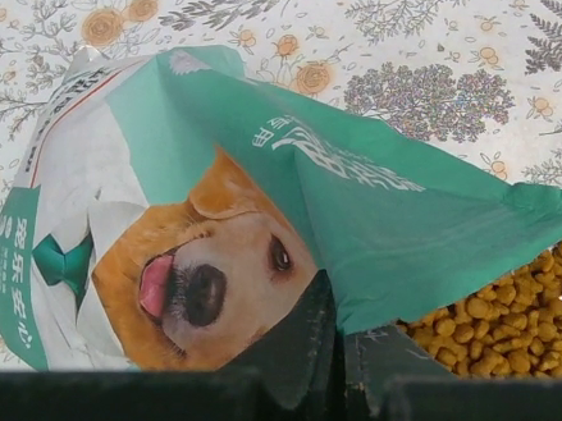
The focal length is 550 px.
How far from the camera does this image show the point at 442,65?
0.429m

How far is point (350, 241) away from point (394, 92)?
12.86 inches

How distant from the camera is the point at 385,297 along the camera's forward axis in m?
0.113

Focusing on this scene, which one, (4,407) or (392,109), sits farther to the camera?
(392,109)

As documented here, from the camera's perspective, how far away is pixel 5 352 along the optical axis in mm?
457

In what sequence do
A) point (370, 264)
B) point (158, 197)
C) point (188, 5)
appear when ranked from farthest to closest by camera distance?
point (188, 5)
point (158, 197)
point (370, 264)

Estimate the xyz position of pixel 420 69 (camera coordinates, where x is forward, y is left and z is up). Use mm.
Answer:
(433, -113, 113)

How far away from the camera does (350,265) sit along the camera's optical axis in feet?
0.406

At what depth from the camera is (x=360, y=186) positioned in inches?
6.04

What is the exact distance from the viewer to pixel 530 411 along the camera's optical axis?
31 millimetres

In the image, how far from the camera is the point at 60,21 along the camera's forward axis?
531mm

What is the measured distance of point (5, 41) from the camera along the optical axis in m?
0.540

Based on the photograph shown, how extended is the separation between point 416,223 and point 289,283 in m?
0.042

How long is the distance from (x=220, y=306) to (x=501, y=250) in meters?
0.088

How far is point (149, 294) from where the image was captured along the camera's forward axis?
193 mm

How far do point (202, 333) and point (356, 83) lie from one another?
12.26 inches

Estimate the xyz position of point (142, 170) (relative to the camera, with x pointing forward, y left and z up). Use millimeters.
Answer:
(205, 49, 14)

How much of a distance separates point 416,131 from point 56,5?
0.356 meters

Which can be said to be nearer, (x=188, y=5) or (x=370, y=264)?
(x=370, y=264)

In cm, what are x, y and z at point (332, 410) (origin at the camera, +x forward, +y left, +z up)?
(8.0, -0.8, -2.9)

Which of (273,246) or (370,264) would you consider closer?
(370,264)

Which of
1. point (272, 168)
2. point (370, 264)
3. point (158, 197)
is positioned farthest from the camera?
point (158, 197)

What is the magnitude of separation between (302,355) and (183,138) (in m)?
0.124
